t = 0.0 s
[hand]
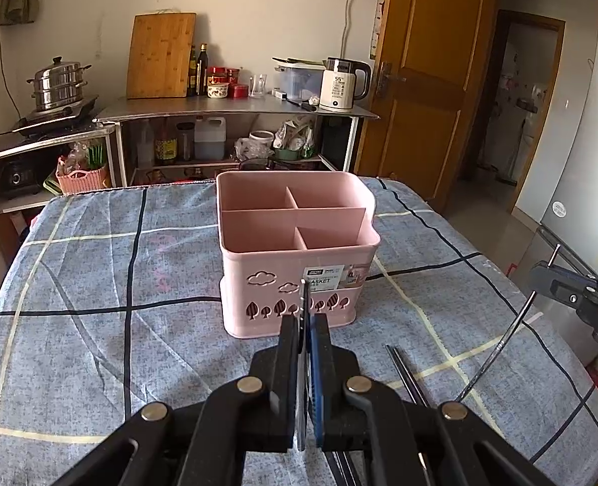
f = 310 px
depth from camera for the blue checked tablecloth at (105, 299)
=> 0.308 m
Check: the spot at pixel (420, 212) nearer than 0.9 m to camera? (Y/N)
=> Y
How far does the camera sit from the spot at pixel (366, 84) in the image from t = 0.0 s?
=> 1.197 m
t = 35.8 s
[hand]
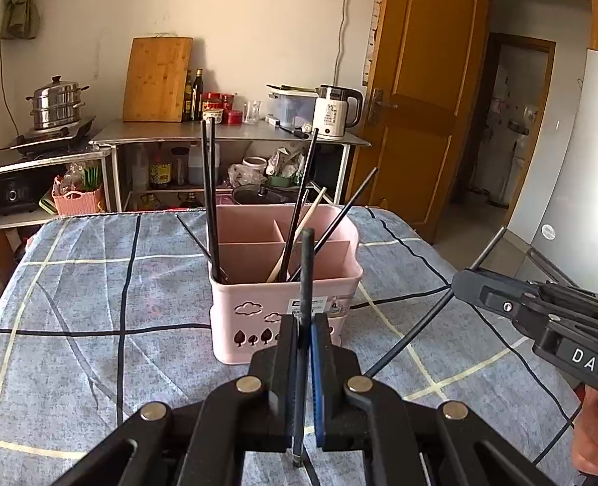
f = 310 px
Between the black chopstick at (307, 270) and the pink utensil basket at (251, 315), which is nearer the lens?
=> The black chopstick
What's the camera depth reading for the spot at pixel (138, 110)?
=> 1.250 m
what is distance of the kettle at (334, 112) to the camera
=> 1.229 m
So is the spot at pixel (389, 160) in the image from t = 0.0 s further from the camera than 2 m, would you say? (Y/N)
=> N
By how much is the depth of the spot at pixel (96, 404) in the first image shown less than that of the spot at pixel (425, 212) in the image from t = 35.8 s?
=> 1.694 m
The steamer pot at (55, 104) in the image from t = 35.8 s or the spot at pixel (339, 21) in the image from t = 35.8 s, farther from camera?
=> The spot at pixel (339, 21) in the image from t = 35.8 s
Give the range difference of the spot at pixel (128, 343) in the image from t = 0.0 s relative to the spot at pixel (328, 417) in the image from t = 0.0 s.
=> 0.199 m
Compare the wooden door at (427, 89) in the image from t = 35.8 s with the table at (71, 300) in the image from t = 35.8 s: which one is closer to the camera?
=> The table
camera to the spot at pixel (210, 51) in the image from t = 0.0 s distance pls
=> 1.283 m
